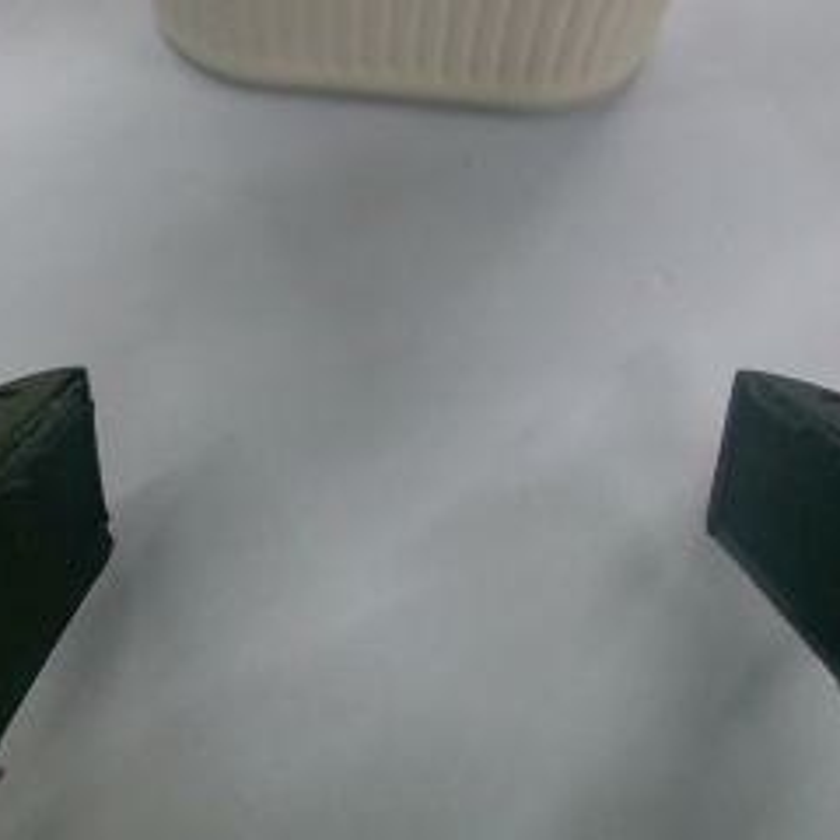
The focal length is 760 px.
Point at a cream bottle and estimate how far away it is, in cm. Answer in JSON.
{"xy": [418, 43], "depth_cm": 13.3}
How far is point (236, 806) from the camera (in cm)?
9.8
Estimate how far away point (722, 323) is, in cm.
12.6
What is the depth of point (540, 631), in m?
0.107
